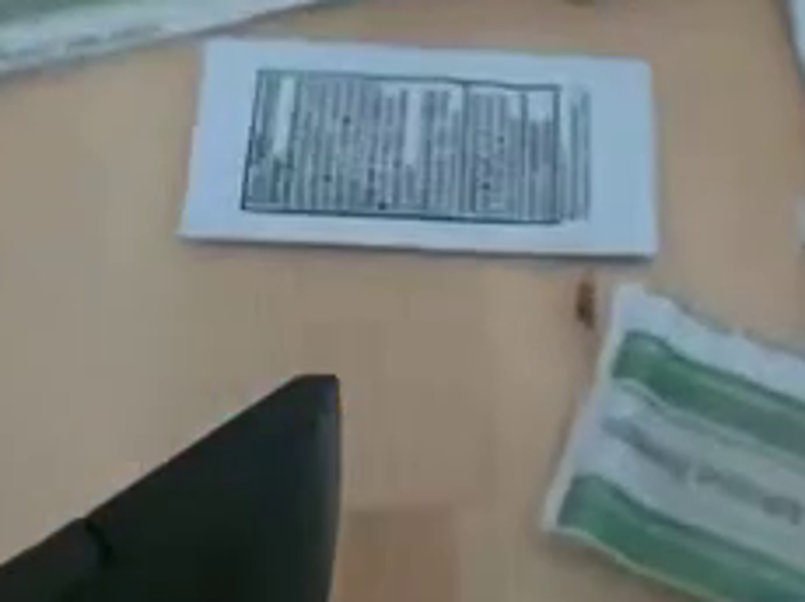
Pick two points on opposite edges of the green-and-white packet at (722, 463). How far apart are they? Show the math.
Actual size ≈ 3.3 cm
Edge pixels: (680, 590), (762, 345)
Size in the image = sqrt((762 - 680)^2 + (590 - 345)^2) = 258 px
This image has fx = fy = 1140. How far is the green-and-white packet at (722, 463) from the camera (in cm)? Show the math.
Distance = focal length * actual size / size in the image = 1140 * 3.3 / 258 = 14.6 cm
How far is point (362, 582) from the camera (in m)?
0.137
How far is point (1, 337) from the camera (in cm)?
14.8
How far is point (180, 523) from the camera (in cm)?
7.4
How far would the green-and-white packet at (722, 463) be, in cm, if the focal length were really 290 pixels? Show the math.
Distance = focal length * actual size / size in the image = 290 * 3.3 / 258 = 3.7 cm
